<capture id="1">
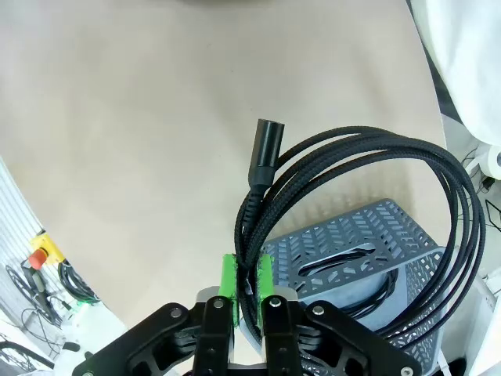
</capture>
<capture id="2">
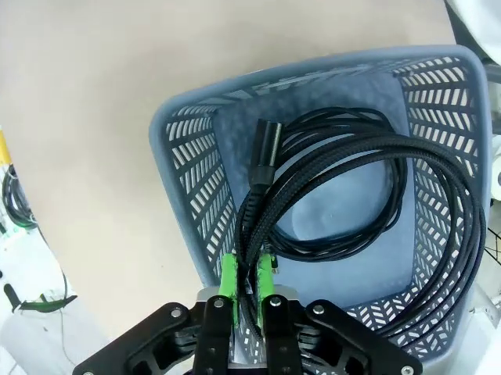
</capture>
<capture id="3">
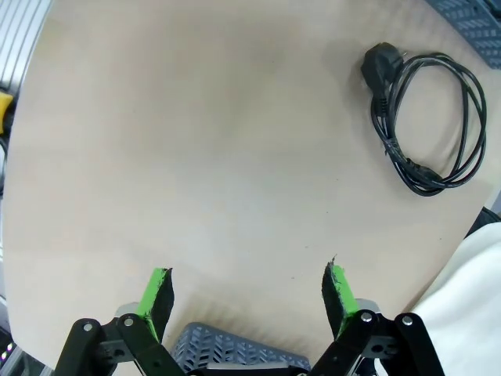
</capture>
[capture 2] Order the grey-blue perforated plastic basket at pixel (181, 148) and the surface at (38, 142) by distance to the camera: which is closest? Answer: Pretty sure it's the grey-blue perforated plastic basket at pixel (181, 148).
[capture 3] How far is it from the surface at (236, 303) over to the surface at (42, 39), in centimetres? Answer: I'd say 39cm.
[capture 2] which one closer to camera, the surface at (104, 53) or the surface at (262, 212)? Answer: That's the surface at (262, 212).
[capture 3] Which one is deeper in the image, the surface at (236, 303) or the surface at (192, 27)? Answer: The more distant is the surface at (236, 303).
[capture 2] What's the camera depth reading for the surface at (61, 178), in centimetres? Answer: 31cm or so.
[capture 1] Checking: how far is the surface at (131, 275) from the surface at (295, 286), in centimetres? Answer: I'd say 27cm.
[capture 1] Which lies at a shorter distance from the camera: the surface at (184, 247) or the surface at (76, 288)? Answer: That's the surface at (184, 247).
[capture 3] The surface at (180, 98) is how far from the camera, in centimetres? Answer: That's 25cm.
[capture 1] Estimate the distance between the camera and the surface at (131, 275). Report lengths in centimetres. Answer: The depth is 41cm.
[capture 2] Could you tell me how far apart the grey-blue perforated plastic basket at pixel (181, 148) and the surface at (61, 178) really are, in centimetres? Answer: Around 23cm, point to point.
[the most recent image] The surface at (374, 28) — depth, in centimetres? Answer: 23cm.
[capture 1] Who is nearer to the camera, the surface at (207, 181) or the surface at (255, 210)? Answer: The surface at (255, 210) is nearer.
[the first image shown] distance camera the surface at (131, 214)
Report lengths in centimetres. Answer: That's 36cm.
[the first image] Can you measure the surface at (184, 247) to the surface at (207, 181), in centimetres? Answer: Roughly 11cm in a straight line.
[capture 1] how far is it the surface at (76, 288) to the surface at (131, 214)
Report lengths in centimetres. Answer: The distance is about 44cm.
